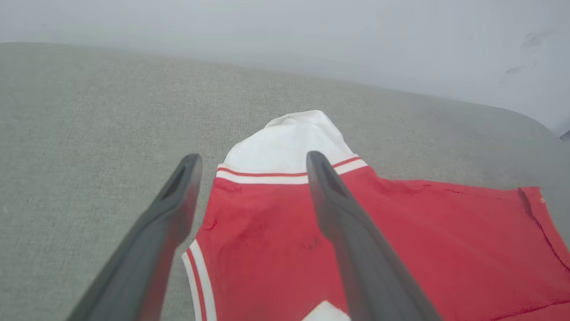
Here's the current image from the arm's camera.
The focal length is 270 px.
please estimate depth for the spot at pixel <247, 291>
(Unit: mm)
~213 mm

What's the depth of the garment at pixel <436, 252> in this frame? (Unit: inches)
~11.1 in

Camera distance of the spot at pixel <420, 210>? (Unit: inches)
~12.1 in

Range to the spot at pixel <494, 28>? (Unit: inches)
~24.2 in

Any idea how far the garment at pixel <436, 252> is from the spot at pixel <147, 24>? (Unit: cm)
~60.3 cm

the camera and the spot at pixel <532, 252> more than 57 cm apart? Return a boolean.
false

